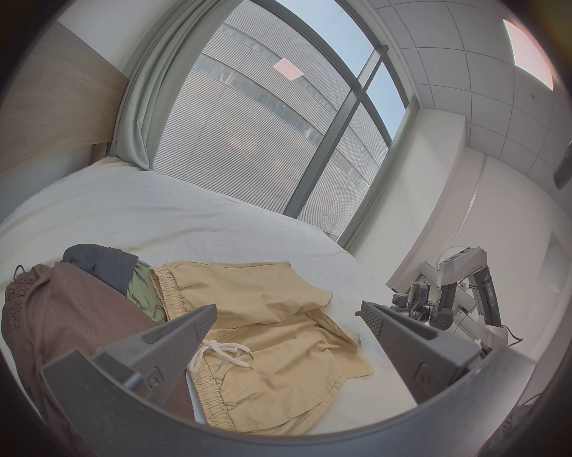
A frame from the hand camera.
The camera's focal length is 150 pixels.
Operator: The surface at (201, 113) is how far from the camera in m? Leave out the unit.
Robot: 0.810
Operator: Need the farther of the surface at (336, 176) and the surface at (165, 114) from the camera.
Robot: surface at (336, 176)
Operator: For the surface at (405, 210) and the surface at (299, 228), which is farther from the camera?
Robot: surface at (405, 210)
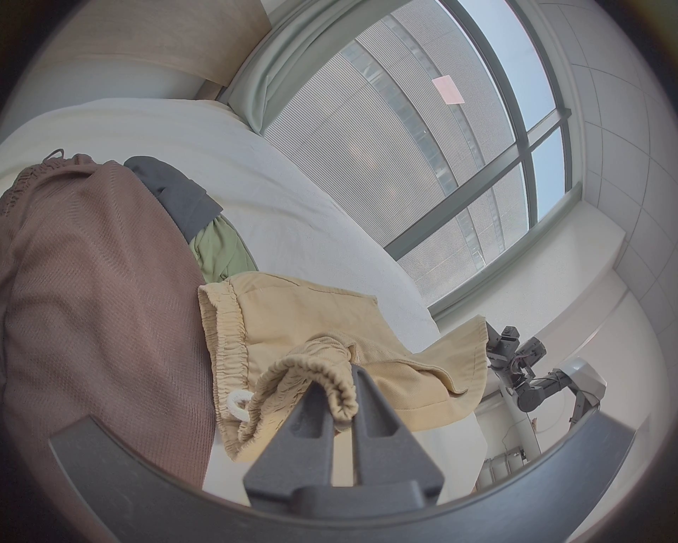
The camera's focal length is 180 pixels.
Operator: The surface at (412, 251) is how far from the camera in m? Leave out the unit.
Robot: 1.515
Operator: Need the farther of the surface at (422, 206) and the surface at (177, 218) from the camera.
Robot: surface at (422, 206)
Operator: For the surface at (185, 351) and the surface at (378, 159), which is farther from the camera?
Robot: surface at (378, 159)
